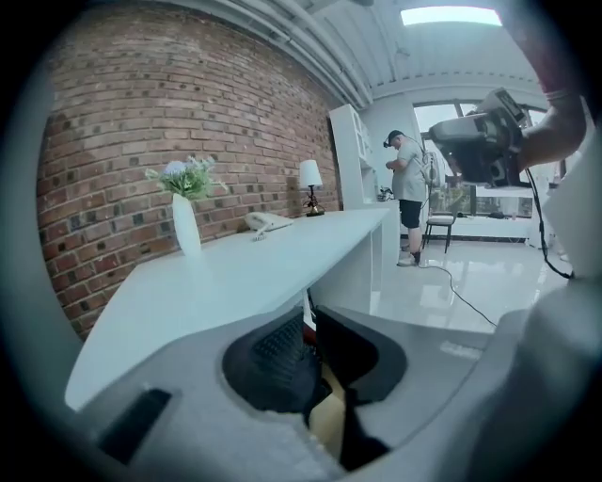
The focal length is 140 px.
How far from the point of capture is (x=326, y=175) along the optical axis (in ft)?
4.748

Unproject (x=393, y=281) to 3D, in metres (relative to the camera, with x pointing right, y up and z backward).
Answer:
(0.865, -0.412, -1.198)

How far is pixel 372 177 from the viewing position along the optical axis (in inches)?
74.84

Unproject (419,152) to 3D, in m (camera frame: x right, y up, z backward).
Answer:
(1.156, 0.871, -1.051)

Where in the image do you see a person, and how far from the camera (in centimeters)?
(408, 183), 121.2 centimeters

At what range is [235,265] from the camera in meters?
0.280

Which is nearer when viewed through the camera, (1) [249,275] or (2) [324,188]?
(1) [249,275]

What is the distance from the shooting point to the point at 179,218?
372mm

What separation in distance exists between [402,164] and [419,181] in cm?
24.9

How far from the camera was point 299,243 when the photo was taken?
38.2 centimetres

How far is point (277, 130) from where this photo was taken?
0.883 metres

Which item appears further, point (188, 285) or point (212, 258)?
point (212, 258)

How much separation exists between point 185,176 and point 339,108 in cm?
181.3

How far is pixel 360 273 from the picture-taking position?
75.9cm

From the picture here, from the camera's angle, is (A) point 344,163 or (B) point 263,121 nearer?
(B) point 263,121

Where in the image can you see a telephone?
(266, 220)

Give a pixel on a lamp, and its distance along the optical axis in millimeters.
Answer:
(310, 174), 899 millimeters

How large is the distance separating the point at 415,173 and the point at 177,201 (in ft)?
5.925

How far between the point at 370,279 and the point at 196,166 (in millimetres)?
931

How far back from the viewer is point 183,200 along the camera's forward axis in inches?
14.66
